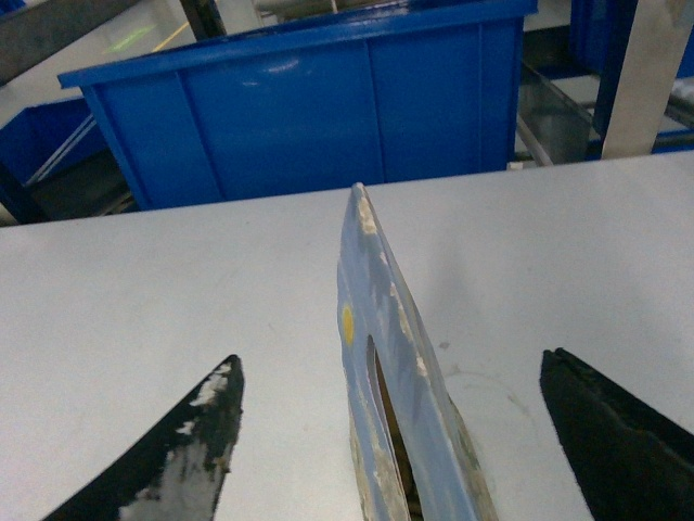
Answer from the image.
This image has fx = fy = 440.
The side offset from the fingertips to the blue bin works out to 4 cm left.
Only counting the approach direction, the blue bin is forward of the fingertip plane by 38 cm.
